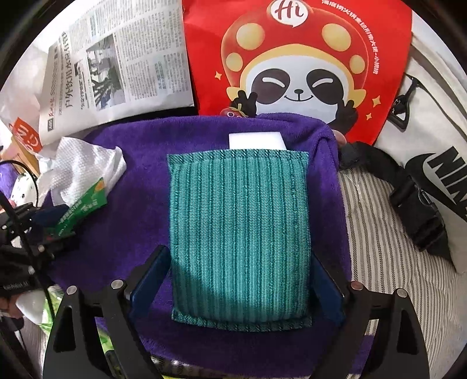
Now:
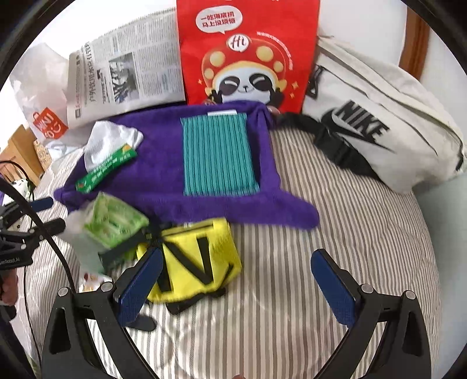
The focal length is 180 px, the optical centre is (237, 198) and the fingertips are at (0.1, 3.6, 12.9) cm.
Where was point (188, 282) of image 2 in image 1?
out of view
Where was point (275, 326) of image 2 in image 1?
out of view
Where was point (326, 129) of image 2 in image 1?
[414, 185]
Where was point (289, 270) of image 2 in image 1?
out of view
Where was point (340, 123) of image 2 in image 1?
[432, 178]
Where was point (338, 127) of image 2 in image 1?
[428, 184]
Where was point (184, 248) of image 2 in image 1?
out of view
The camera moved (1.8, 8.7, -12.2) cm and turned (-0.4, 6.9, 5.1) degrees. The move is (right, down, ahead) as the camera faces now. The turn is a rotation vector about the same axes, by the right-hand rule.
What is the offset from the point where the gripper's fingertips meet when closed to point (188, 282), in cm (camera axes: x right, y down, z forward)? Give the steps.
Same point in image 1: out of view, so can't triangulate
Estimated depth ~ 15.4 cm
Right of the camera ~ -4.7 cm
Down from the camera ~ 8.1 cm
From the fingertips = (right, down, depth) - fingertips = (-4.7, 8.1, 15.4) - (0.1, 3.6, 12.9) = (-4.8, 4.5, 2.5) cm
If I closed now, would that point be between the fingertips? no
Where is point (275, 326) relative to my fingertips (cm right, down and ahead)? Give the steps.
Same point in image 1: out of view, so can't triangulate
Estimated depth ~ 14.1 cm
Right of the camera ~ 3.8 cm
Down from the camera ~ 12.7 cm
From the fingertips = (right, down, depth) - fingertips = (3.8, 12.7, 14.1) - (0.1, 3.6, 12.9) = (3.7, 9.1, 1.2) cm
If I closed now, would that point be between the fingertips? no
